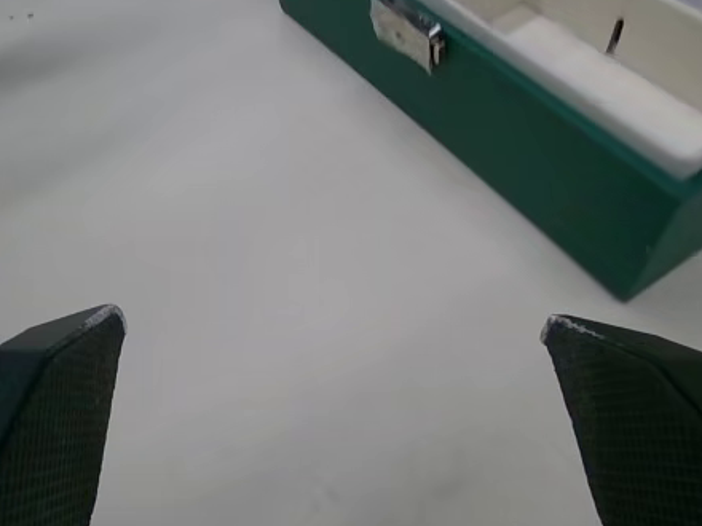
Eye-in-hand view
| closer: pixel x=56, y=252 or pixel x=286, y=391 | pixel x=286, y=391 |
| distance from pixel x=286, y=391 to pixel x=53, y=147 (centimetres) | 17 |
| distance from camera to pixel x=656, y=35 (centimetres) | 25 |
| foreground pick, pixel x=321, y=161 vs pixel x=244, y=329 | pixel x=244, y=329 |
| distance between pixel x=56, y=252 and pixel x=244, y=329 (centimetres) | 9 |
